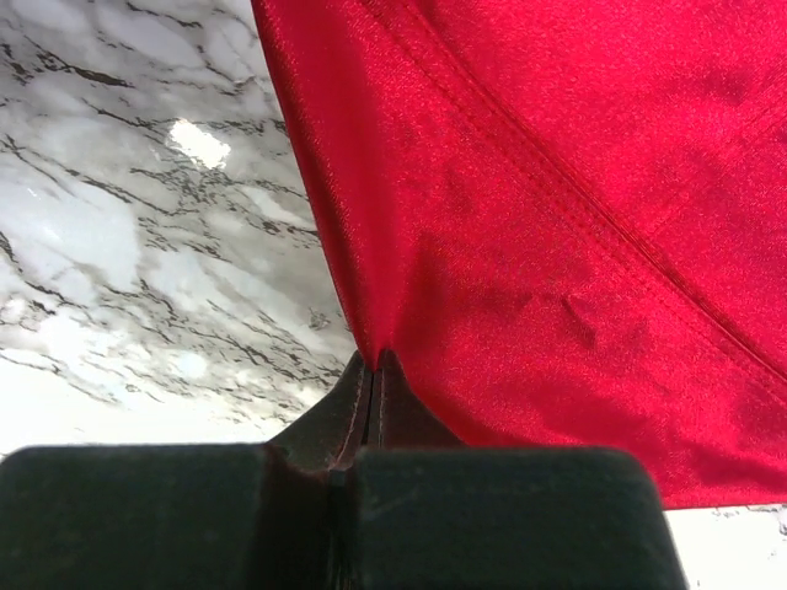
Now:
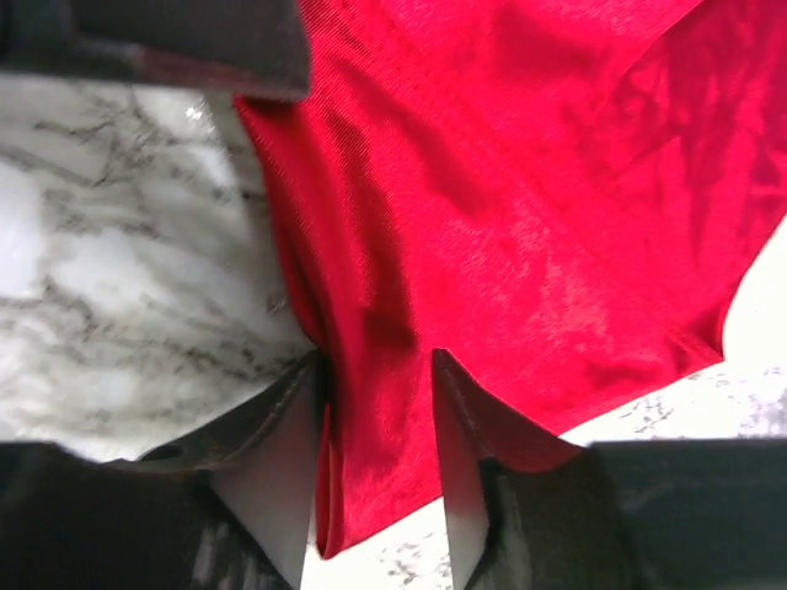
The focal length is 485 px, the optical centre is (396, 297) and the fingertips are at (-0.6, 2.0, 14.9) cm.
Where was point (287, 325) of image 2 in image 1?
[328, 341]
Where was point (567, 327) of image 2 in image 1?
[675, 404]
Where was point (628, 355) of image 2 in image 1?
[761, 454]
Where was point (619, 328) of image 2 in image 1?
[750, 420]
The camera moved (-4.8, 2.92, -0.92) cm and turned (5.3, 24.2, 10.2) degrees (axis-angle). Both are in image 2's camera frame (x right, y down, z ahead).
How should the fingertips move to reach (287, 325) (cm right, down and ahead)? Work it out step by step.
Match in image 1: (328, 341)
Lens distortion: small
Corrected for the turn = (328, 341) rotated by (-5.3, -24.2, -10.2) degrees = (105, 433)
Shift in x = 105 - 287 = -182 px
Pixels from centre = 105 - 396 = -291 px
Depth = (focal length * move right - pixels from centre * move ahead) / shift = (485 * (-4.8) - (-291) * (-0.92)) / (-182) = (-2328 - 267.72) / (-182) = -2595.72 / (-182) = 14.3 cm
Right of the camera = (x - centre x) * depth / focal length = (287 - 396) * 14.3 / 485 = -3.2 cm
Down from the camera = (y - centre y) * depth / focal length = (325 - 297) * 14.3 / 485 = 0.8 cm
Offset = (right, down, depth) - fingertips = (-3.2, 0.8, 14.3) - (-0.6, 2.0, 14.9) = (-2.6, -1.2, -0.6) cm
If I closed now, would that point be between the fingertips? maybe
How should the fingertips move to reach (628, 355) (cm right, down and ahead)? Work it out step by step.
Match in image 1: (761, 454)
Lens distortion: small
Corrected for the turn = (761, 454) rotated by (-5.3, -24.2, -10.2) degrees = (532, 429)
Shift in x = 532 - 628 = -96 px
Pixels from centre = 532 - 396 = 136 px
Depth = (focal length * move right - pixels from centre * move ahead) / shift = (485 * (-4.8) - 136 * (-0.92)) / (-96) = (-2328 - (-125.12)) / (-96) = -2202.88 / (-96) = 22.9 cm
Right of the camera ~ 11.1 cm
Down from the camera ~ 2.8 cm
Offset = (right, down, depth) - fingertips = (11.1, 2.8, 22.9) - (-0.6, 2.0, 14.9) = (11.7, 0.8, 8.0) cm
If I closed now, would that point be between the fingertips? no
